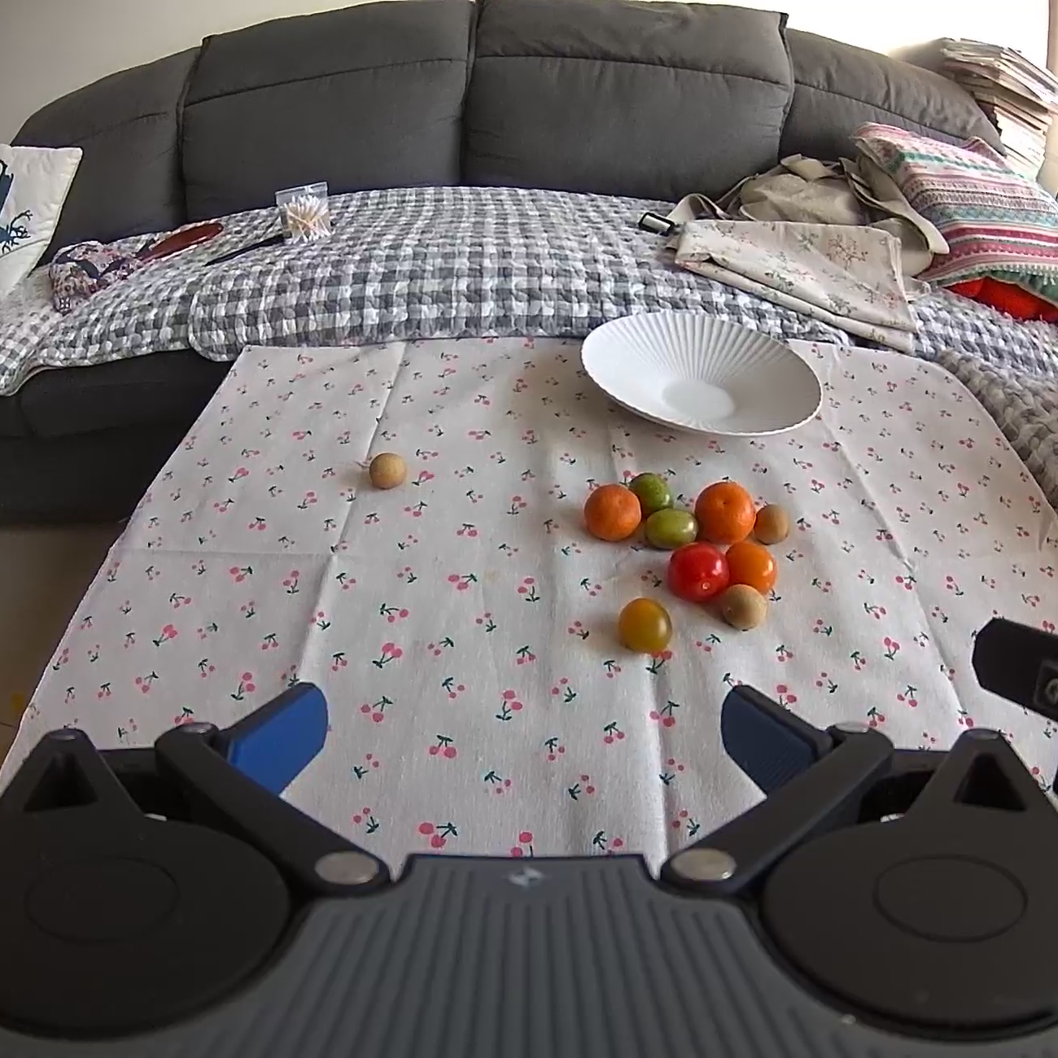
### How much is the width of the orange at (611, 512) in cm? Just the number.
3.7

### How far does the camera sit from the red tomato in cm? Just the number.
35.1

